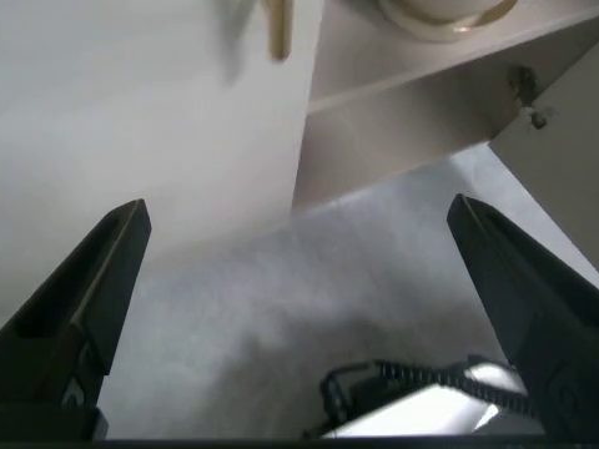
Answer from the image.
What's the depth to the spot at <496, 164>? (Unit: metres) 0.784
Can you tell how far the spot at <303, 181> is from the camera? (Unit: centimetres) 62.5
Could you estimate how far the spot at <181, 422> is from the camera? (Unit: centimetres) 64.1
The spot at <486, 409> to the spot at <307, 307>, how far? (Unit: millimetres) 301
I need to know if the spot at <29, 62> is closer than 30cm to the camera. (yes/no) yes
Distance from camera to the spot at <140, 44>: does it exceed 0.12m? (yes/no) yes
